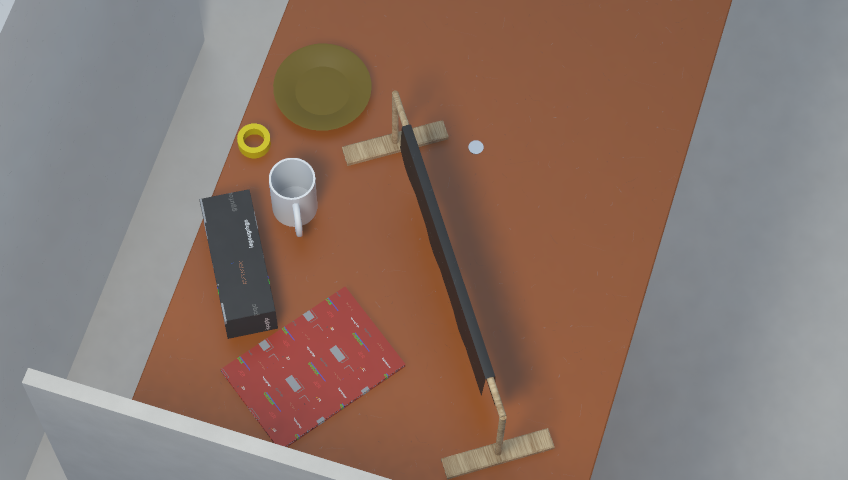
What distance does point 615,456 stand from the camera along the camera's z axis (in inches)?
151.05

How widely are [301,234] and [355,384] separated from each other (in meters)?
0.236

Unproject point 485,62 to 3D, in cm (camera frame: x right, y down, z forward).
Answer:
(9.5, -27.5, 330.2)

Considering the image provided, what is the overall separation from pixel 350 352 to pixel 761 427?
1.063m

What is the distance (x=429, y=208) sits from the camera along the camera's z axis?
301.2 cm

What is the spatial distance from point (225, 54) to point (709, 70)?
119.5 cm

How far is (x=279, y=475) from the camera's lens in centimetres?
254.6

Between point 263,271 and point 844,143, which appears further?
point 844,143

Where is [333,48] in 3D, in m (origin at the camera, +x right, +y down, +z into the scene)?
(-0.140, -0.295, 3.291)

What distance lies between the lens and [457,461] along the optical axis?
9.941ft

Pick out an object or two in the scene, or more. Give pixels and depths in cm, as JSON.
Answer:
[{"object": "box", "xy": [238, 264], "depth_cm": 308.4}]

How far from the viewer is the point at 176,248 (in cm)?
399.0

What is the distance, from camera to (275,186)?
10.398 ft

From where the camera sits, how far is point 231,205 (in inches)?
122.89

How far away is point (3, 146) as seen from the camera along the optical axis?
3150mm

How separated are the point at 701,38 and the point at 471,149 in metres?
0.410

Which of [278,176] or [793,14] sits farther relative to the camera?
[793,14]
